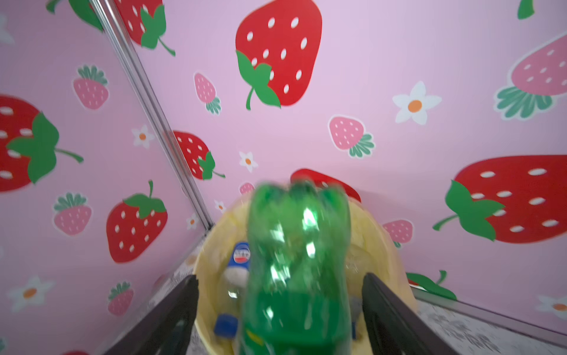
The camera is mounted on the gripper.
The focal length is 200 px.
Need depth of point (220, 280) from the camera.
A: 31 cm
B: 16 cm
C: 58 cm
A

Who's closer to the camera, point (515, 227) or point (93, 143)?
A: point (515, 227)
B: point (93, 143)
A

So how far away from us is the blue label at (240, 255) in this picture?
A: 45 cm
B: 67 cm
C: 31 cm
C

